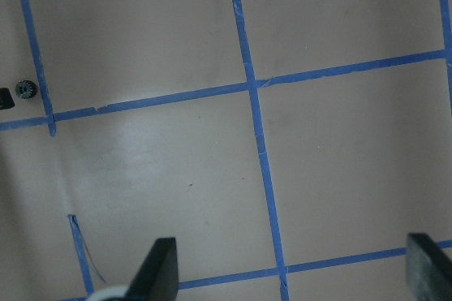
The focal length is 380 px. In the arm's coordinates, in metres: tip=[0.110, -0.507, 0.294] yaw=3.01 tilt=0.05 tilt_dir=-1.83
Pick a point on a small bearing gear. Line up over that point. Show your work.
Small bearing gear: at (26, 89)
Where the gripper would land: (270, 141)
Gap right in the picture ≈ -0.287 m
Gap up in the picture ≈ 0.071 m
Picture right, in the arm's axes = (cos(yaw), sin(yaw)) = (cos(3.01), sin(3.01)) = (-0.991, 0.131)
Picture up, in the arm's axes = (-sin(yaw), cos(yaw)) = (-0.131, -0.991)
Move = gap right × picture right + gap up × picture up = -0.287 × (-0.991, 0.131) + 0.071 × (-0.131, -0.991) = (0.275, -0.108) m
Target = tip + move = (0.110, -0.507) + (0.275, -0.108) = (0.385, -0.615) m
Distance to move = √(0.275² + (-0.108)²) = 0.295 m
Lined up before moving (within 0.02 m)? 0.295 ≥ 0.02, so no
